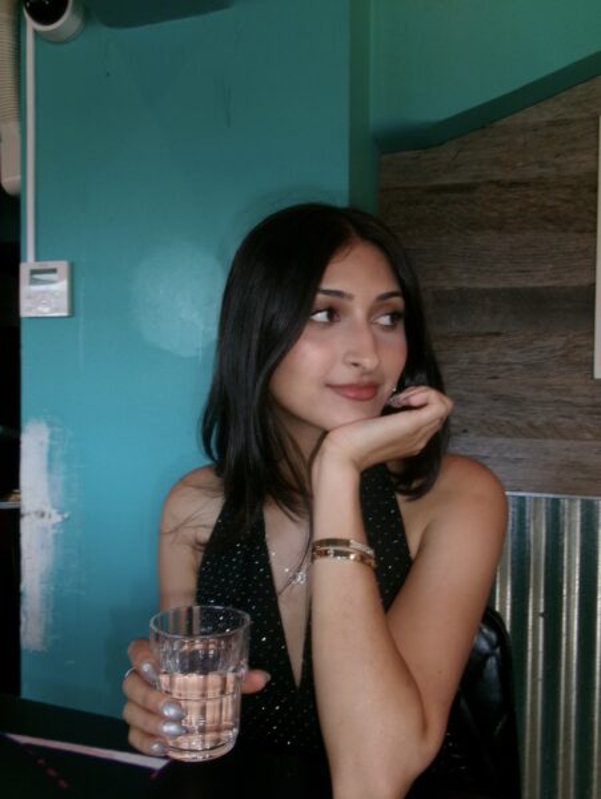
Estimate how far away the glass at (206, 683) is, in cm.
53.7
